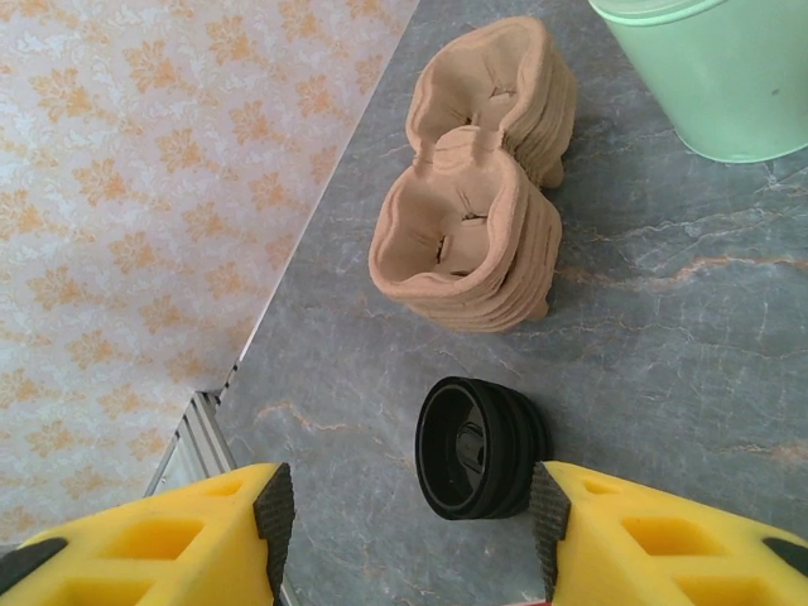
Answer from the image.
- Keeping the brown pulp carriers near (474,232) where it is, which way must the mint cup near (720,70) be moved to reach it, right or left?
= left
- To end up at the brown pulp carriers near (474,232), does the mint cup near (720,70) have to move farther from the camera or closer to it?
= farther
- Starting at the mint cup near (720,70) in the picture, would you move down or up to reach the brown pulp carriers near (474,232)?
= down
